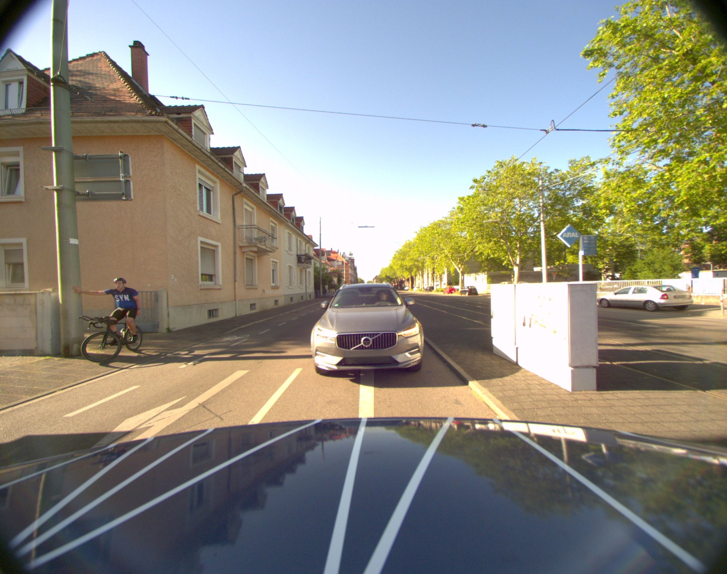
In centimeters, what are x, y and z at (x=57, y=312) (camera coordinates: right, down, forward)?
(-694, 50, 577)

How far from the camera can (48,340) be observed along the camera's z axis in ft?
19.1

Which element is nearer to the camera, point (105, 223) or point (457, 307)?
point (105, 223)

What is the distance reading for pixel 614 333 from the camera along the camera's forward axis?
754 cm

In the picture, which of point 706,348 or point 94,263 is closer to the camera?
point 706,348

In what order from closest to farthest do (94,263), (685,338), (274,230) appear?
(685,338) → (94,263) → (274,230)

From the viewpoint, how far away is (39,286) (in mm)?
9246

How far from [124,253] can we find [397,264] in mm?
69953

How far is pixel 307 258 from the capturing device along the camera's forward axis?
27494mm

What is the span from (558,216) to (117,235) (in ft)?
112

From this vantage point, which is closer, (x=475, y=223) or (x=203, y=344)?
(x=203, y=344)

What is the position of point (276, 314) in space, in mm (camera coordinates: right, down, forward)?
(-5658, 1554, 16403)

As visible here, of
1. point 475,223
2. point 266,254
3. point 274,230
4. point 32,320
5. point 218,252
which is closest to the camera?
point 32,320

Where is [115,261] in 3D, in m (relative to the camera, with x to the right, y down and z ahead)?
(-9.01, -1.04, 9.23)

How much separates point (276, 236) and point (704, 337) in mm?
22194

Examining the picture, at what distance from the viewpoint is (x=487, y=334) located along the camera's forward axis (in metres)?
7.91

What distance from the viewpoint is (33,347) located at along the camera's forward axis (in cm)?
578

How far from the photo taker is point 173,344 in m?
8.18

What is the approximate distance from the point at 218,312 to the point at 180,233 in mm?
4035

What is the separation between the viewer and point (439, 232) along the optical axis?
41.4m

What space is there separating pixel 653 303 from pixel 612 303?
2.37 meters

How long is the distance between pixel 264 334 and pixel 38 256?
8479 millimetres

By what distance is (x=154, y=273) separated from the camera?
9237mm
